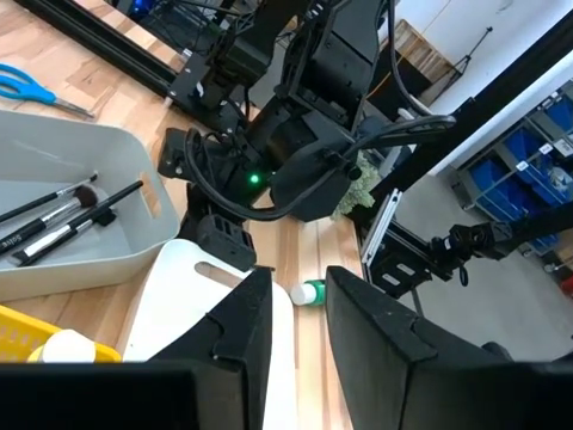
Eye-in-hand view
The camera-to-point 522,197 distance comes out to 4.3 m.
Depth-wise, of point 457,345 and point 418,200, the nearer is point 457,345.
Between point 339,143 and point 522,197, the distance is 4.7 m.
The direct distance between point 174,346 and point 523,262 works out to 5.8 m.
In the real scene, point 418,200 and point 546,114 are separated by 1.8 m, point to point.
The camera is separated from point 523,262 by 5.0 m.
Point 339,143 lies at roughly 0.3 m from the camera.
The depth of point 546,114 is 4.3 m.
